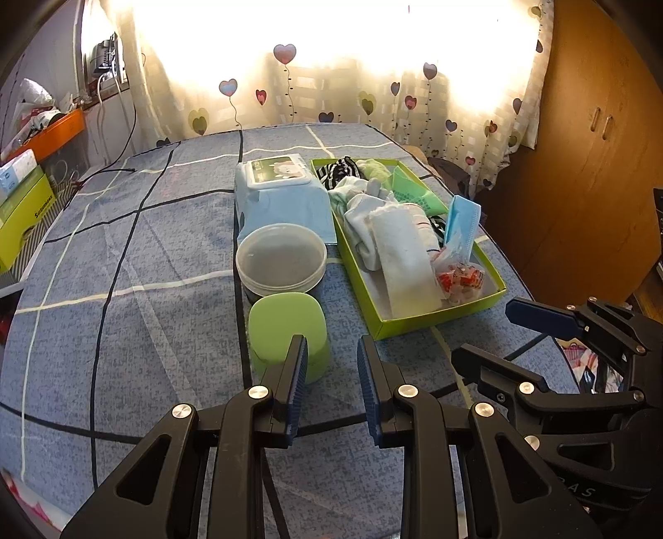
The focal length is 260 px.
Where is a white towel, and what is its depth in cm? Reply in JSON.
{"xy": [413, 290], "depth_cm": 21.0}
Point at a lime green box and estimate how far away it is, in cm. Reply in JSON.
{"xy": [381, 328], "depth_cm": 19.3}
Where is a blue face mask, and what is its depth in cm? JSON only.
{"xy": [463, 216], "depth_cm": 23.1}
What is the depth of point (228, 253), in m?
0.26
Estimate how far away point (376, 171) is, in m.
0.33
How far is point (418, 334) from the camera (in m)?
0.22
